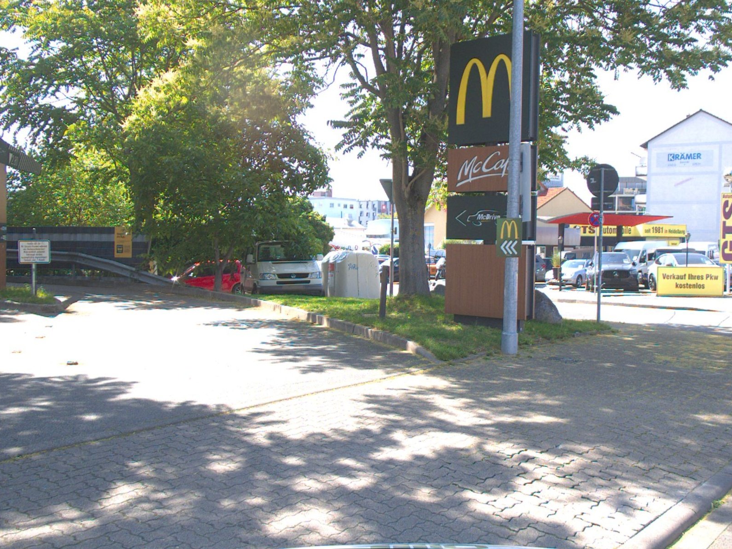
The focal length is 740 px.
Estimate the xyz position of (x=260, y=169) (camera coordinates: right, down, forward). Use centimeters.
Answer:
(-314, -295, 2200)

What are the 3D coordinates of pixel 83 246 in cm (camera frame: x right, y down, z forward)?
(-833, -78, 2203)

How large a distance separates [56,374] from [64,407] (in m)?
1.95

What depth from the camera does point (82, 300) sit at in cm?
1668

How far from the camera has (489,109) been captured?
1143 cm

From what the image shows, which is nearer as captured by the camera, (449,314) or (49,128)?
(449,314)

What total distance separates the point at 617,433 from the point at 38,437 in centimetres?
437

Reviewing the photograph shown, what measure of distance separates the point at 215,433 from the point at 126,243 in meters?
17.2

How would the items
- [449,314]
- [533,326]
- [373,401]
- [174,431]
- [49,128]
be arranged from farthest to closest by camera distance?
[49,128] > [449,314] > [533,326] > [373,401] > [174,431]

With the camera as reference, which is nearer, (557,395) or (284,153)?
(557,395)

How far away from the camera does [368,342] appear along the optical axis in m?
10.3

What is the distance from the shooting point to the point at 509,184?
11.3 metres

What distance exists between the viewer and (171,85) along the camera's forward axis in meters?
12.2

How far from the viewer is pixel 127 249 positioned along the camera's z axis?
2154cm

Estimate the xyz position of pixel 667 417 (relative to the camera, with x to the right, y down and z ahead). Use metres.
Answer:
(2.74, 1.23, 6.62)

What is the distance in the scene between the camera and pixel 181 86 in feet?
41.0

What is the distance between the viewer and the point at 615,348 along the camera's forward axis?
34.9 ft

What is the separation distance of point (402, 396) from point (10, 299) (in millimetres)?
10956

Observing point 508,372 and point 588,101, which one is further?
point 588,101

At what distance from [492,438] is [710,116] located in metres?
76.2

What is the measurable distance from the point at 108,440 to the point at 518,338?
6.65 meters

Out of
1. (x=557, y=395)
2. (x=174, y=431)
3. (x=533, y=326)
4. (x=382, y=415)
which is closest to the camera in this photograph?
(x=174, y=431)

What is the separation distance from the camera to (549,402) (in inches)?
273
